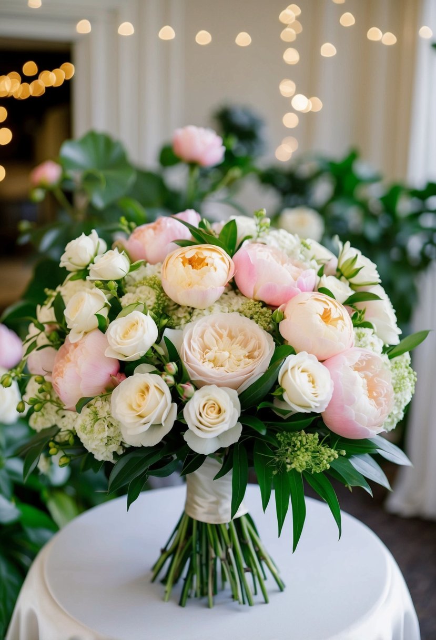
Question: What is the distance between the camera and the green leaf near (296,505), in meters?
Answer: 0.855 m, roughly.

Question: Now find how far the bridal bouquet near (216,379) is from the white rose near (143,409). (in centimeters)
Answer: About 6.7 cm.

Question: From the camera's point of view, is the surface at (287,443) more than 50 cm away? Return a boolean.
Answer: true

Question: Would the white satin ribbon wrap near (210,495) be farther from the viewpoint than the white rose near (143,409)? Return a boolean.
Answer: true

